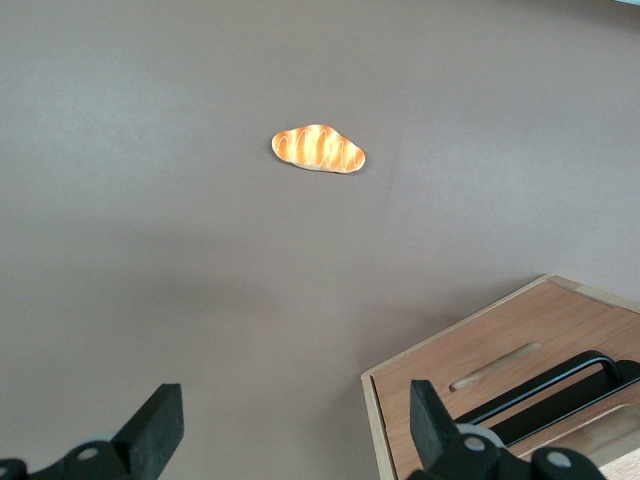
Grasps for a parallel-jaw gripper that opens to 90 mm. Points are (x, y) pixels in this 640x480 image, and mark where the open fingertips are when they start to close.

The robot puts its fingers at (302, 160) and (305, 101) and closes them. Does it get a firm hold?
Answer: No

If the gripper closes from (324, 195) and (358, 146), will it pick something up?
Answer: No

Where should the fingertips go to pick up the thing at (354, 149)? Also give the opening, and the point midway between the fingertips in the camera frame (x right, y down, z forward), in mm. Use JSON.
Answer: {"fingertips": [[316, 177], [322, 119]], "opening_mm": 81, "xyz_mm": [-5, -140, 560]}

